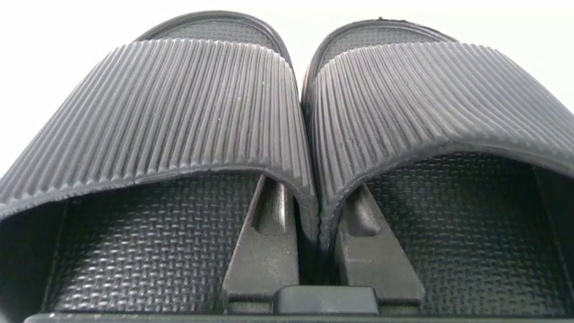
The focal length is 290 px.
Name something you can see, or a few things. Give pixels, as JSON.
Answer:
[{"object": "black slippers", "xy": [308, 135]}]

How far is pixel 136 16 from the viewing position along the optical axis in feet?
1.080

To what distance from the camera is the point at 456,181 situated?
0.104 metres

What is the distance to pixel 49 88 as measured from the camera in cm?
27.4
